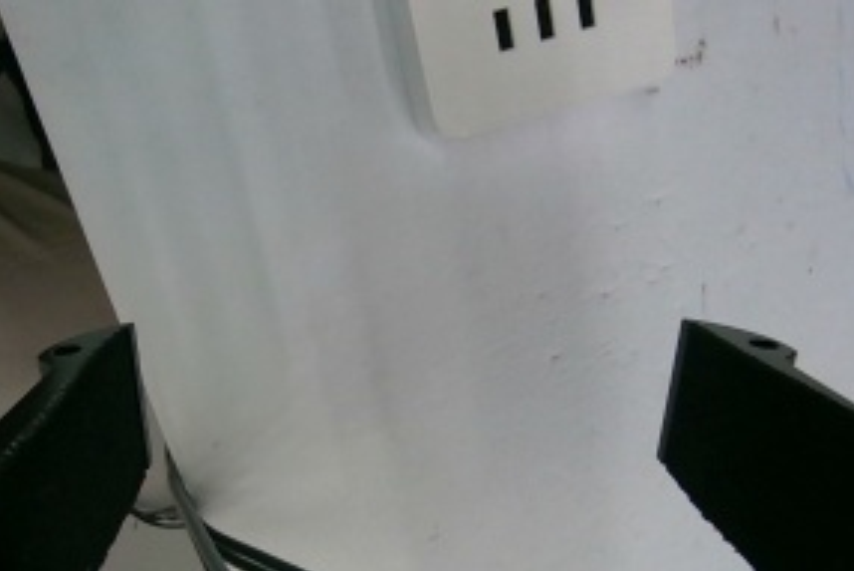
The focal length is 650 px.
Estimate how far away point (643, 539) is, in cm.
31.1
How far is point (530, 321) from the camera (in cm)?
27.2
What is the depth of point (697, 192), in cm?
26.2
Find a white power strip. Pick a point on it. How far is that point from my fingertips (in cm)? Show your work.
Where the fingertips would meet: at (390, 396), depth ≈ 11.2 cm
White power strip: at (509, 58), depth ≈ 21.3 cm
Ahead = object depth - fingertip depth = 21.3 - 11.2 = 10.1 cm
Right of the fingertips ≈ 4.7 cm
Down from the fingertips ≈ -10.5 cm
Straight-line distance = sqrt(ahead^2 + right^2 + down^2) = sqrt(10.1^2 + 4.7^2 + (-10.5)^2) = 15.3 cm
